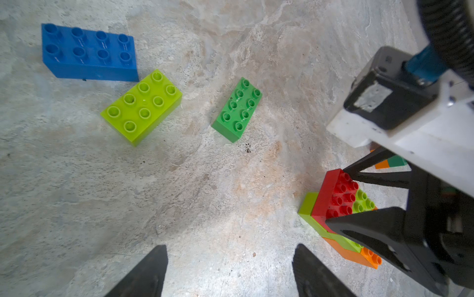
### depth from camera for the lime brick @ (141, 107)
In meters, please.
0.141 m.

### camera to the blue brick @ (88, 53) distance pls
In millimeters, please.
133 mm.

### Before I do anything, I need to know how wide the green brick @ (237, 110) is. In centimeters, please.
3.0 cm.

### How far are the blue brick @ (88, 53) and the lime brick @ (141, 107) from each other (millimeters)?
55 mm.

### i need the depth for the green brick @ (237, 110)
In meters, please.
0.177 m.

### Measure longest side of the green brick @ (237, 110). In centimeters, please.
6.5 cm.

